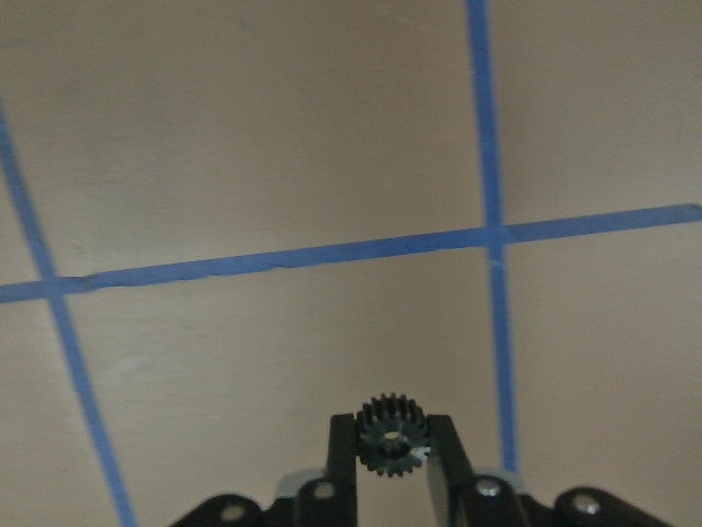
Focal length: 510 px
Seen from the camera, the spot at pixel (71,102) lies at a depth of 248 millimetres.
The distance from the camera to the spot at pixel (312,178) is 260 millimetres.
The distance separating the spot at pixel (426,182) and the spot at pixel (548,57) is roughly 83 millimetres.
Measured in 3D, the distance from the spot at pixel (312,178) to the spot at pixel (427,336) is 108 millimetres.
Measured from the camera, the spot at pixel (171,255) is 271 millimetres away.
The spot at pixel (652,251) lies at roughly 275 millimetres from the camera.
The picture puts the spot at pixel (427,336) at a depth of 287 millimetres.
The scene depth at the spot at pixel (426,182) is 262 millimetres.
